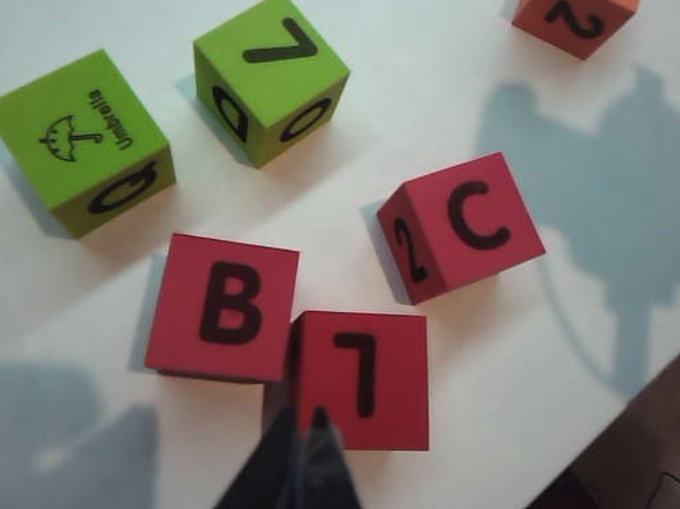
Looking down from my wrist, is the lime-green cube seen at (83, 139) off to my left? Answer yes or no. yes
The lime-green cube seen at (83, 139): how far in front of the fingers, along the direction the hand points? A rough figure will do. 16 cm
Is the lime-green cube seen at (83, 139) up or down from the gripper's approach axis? down
